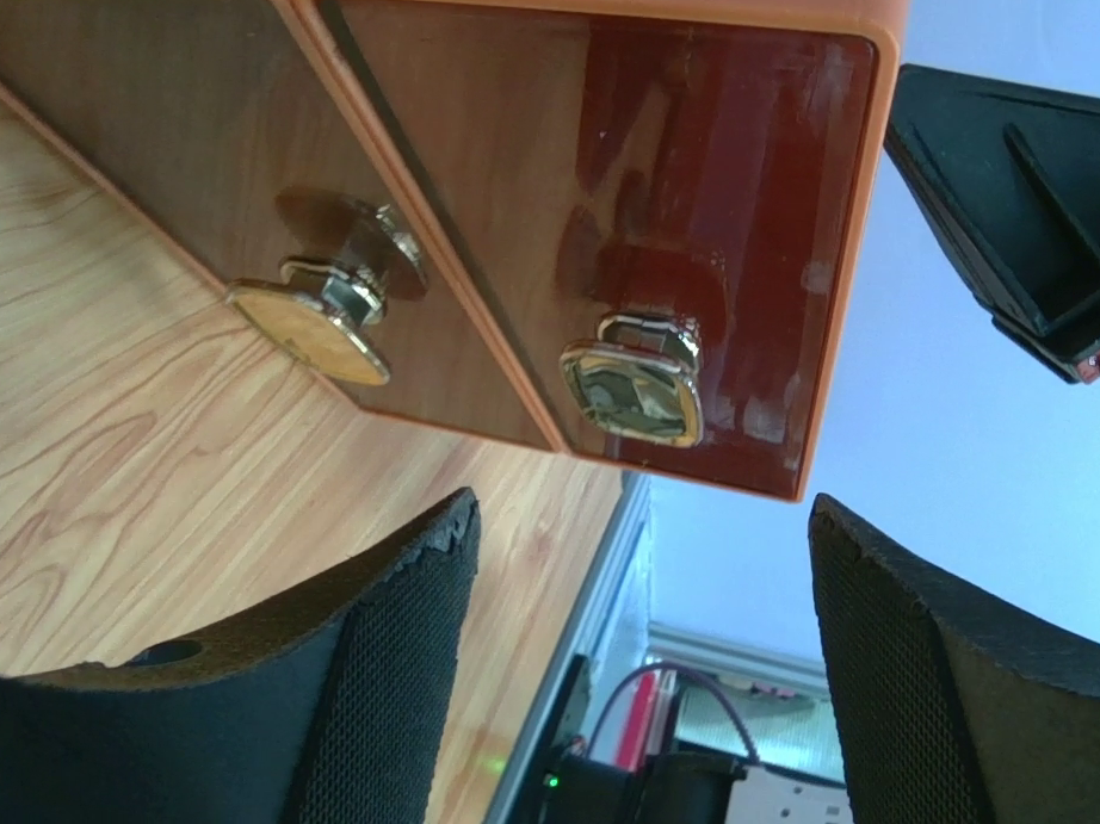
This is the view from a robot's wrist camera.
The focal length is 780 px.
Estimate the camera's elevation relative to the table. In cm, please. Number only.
14.6
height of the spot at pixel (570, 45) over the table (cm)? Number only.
11.2
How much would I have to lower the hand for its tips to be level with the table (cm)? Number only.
11.7
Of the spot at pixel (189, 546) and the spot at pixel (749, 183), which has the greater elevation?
spot at pixel (749, 183)
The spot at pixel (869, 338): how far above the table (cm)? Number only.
17.7
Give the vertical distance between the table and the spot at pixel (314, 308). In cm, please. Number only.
4.8
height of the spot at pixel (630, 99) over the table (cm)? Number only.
11.8
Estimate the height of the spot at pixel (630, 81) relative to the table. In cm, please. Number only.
11.9
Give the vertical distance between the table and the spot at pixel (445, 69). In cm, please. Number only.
9.4
